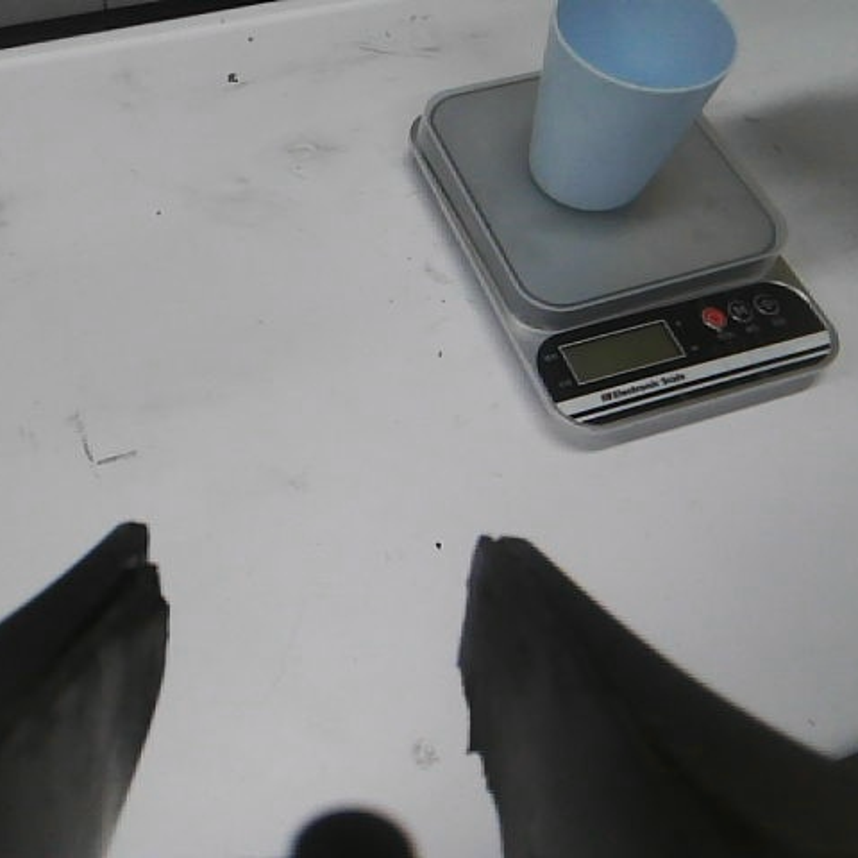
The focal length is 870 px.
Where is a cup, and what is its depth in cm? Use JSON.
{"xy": [635, 67], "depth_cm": 40.5}
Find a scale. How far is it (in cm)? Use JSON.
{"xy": [655, 313], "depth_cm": 40.8}
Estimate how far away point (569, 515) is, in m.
0.377
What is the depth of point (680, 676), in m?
0.086
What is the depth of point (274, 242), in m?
0.448
